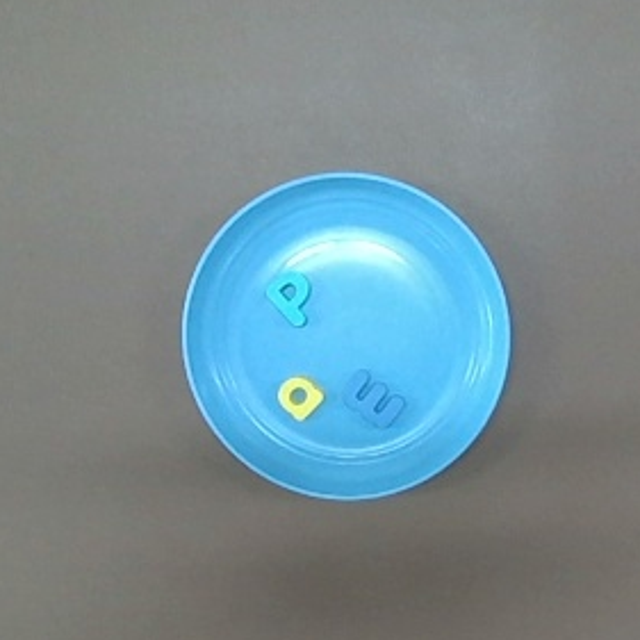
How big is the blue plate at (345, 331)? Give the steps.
Physical size ≈ 19.6 cm
Opposite edges: (183, 335), (509, 335)
Size in the image = 509 - 183 = 326 px
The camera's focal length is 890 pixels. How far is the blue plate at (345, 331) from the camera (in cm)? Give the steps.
Depth = focal length × physical size / size in the image = 890 × 19.6 / 326 = 53.5 cm
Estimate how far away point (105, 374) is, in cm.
56.3
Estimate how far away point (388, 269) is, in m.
0.541
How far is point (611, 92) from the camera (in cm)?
52.5
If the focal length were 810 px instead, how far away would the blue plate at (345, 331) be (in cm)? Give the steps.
Depth = focal length × physical size / size in the image = 810 × 19.6 / 326 = 48.7 cm
